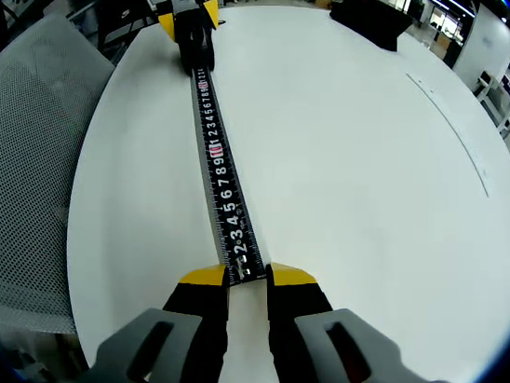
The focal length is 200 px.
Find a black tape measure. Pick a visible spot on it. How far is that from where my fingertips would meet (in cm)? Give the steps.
Where the fingertips would meet: pixel (247, 263), depth: about 12.5 cm
Black tape measure: pixel (237, 247), depth: about 12.1 cm
Ahead = object depth - fingertip depth = 12.1 - 12.5 = -0.4 cm
Right of the fingertips: about -0.6 cm
Down from the fingertips: about -1.4 cm
Total distance = sqrt(ahead^2 + right^2 + down^2) = sqrt((-0.4)^2 + (-0.6)^2 + (-1.4)^2) = 1.6 cm
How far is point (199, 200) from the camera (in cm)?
15.3
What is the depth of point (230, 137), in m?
0.184
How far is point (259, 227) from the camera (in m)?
0.141
